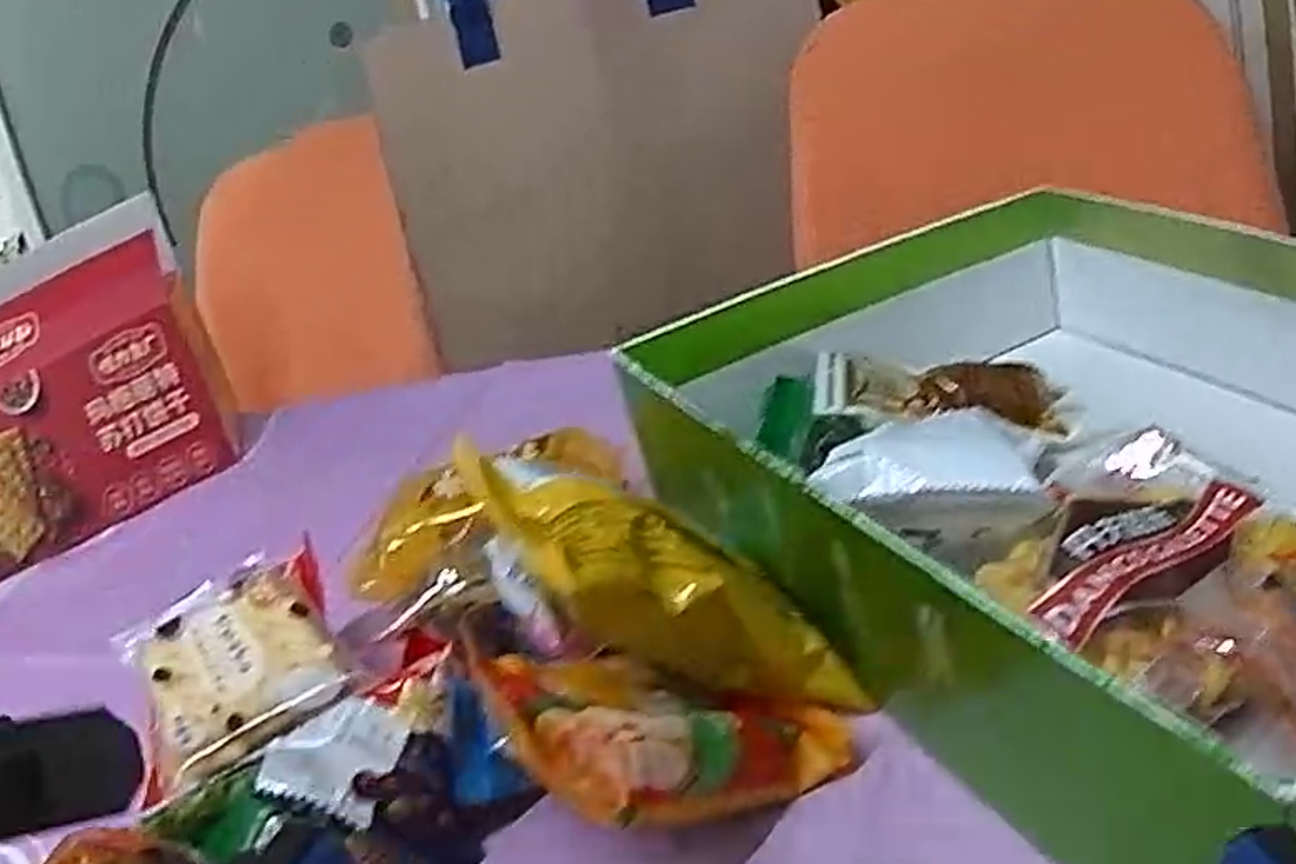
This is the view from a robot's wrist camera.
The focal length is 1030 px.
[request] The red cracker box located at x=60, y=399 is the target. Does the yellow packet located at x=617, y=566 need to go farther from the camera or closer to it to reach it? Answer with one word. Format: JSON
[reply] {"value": "farther"}
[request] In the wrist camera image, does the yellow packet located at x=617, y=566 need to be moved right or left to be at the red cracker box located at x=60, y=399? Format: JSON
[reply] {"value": "left"}
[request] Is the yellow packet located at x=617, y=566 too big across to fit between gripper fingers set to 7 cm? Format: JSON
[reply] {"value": false}
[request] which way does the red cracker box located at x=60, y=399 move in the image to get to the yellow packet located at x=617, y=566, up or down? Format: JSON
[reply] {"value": "down"}
